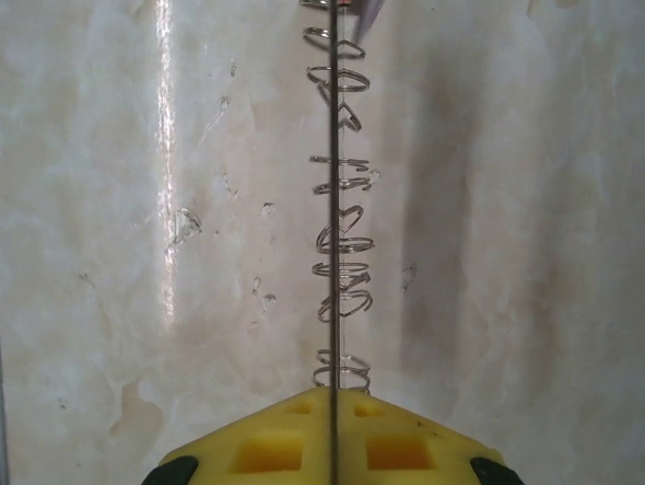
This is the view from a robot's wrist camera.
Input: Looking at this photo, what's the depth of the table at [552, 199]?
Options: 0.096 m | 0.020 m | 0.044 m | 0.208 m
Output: 0.208 m
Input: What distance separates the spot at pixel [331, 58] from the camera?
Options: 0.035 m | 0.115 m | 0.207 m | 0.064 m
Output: 0.207 m
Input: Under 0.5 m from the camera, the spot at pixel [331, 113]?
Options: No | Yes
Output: Yes
